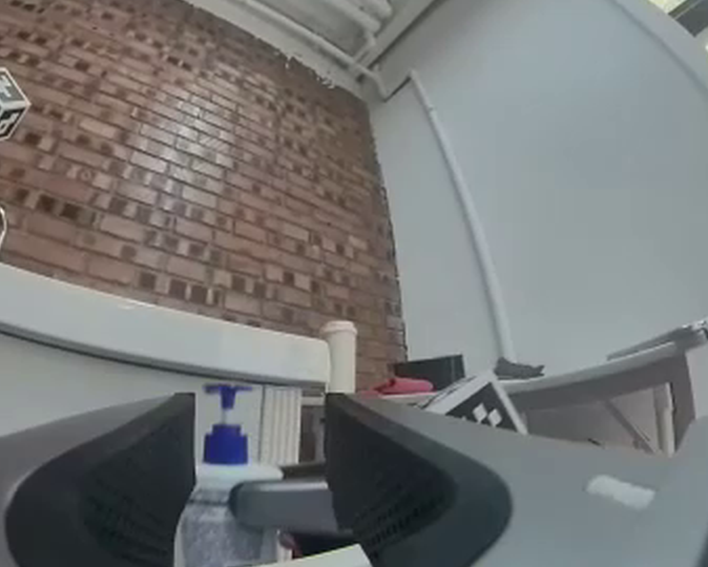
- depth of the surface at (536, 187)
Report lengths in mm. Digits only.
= 1229
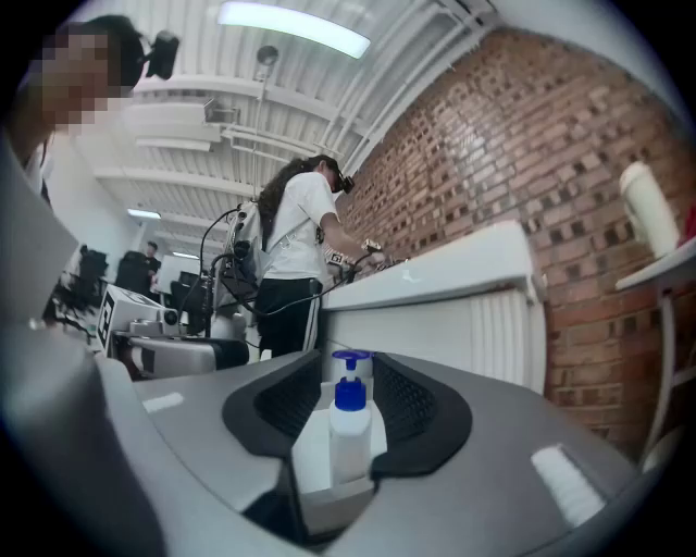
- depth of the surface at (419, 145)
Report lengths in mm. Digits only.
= 874
